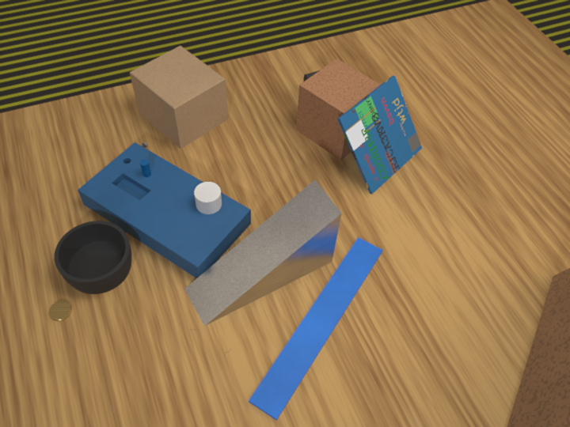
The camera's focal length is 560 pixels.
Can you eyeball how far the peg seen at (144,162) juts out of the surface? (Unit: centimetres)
1.7
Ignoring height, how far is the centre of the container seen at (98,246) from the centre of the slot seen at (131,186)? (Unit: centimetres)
7.7
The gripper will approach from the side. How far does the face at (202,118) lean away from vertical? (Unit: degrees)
0
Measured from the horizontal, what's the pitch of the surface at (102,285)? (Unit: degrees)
86
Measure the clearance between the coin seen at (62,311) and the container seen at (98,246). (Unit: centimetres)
1.2
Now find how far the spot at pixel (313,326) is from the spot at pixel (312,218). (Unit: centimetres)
9.2
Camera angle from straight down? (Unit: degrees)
37
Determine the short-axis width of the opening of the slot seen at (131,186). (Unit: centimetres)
1.5
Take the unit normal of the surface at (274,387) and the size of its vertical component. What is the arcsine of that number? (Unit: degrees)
90
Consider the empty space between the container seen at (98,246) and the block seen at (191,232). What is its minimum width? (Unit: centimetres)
1.0
